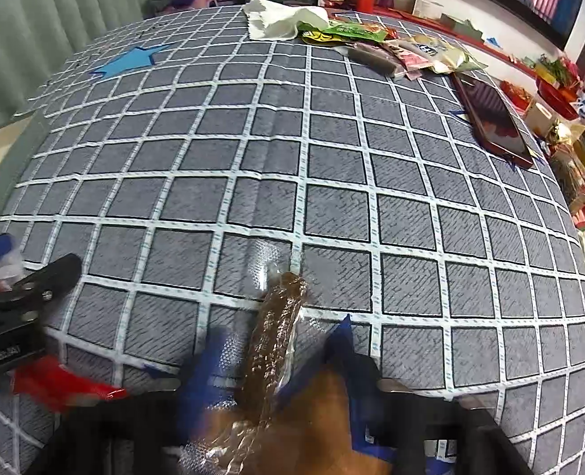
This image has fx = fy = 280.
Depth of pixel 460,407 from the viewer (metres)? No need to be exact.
The depth is 0.06 m.

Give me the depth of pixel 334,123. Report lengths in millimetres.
199 mm or so.

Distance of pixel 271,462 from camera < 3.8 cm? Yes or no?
no

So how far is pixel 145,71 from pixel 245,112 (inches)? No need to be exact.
It's about 6 in.

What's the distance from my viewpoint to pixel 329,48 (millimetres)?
It's 281 mm away.

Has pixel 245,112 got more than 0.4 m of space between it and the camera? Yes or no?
no

